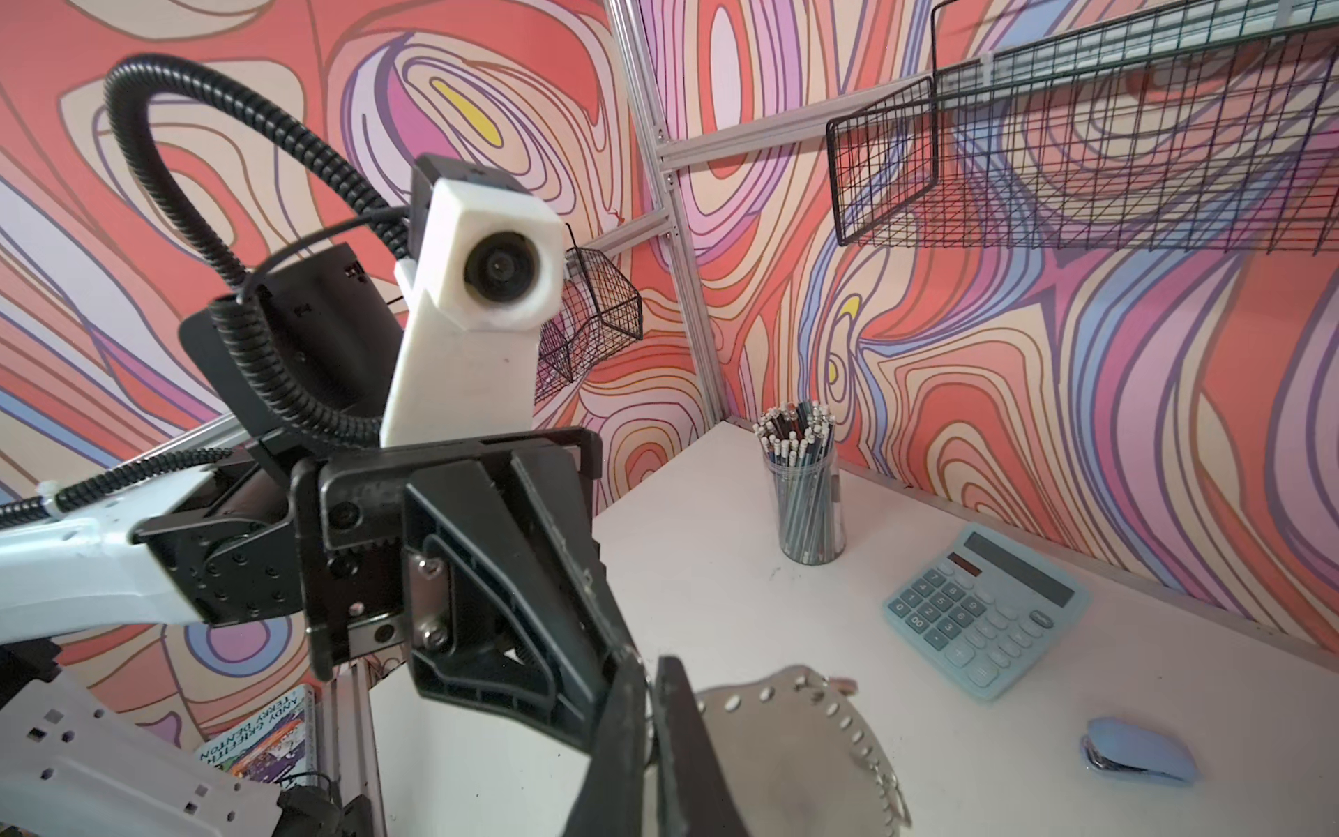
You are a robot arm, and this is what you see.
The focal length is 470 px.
In the picture, would the book cover at pixel (267, 748) be moved right or left to get to the calculator? Return JSON.
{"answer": "right"}
Ignoring left and right, is the book cover at pixel (267, 748) up or down from the calculator in the picture? Return JSON.
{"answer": "down"}
Is the calculator narrow enough for the jaws at an opening of 390mm? Return JSON.
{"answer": true}
